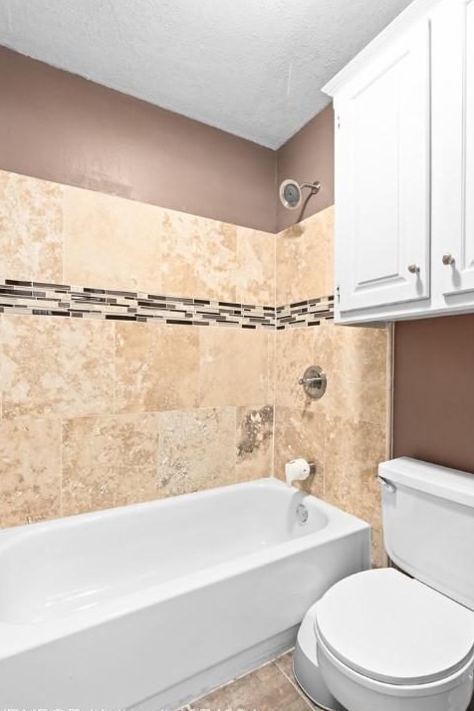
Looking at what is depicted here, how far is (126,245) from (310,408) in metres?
1.30

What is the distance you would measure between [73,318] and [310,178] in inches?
58.5

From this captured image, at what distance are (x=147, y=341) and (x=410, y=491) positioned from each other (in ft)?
4.45

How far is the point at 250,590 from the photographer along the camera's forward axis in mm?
1296

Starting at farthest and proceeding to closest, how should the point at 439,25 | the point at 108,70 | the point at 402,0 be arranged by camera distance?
the point at 108,70, the point at 402,0, the point at 439,25

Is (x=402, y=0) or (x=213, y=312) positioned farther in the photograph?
(x=213, y=312)

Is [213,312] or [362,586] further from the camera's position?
[213,312]

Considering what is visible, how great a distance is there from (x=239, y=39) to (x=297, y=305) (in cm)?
124

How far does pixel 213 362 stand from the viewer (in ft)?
6.80

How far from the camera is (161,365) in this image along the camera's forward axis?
190 centimetres

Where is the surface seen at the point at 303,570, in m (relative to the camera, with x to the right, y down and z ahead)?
(0.26, 0.86, 1.43)

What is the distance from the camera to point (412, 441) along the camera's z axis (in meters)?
1.49

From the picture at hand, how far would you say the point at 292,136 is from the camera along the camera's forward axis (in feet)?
7.15

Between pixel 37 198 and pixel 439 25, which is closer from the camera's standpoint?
pixel 439 25

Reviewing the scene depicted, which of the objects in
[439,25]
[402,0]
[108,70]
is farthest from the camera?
[108,70]

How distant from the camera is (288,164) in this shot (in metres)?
2.23

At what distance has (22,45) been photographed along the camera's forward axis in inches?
62.4

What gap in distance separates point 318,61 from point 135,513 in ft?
7.56

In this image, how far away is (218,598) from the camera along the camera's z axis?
1.23 meters

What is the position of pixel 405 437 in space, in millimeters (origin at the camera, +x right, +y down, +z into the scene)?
(713, 348, 1517)

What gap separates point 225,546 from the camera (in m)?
1.98

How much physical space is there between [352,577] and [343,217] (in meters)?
1.34

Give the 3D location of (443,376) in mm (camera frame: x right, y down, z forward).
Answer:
(796, 83, 1385)
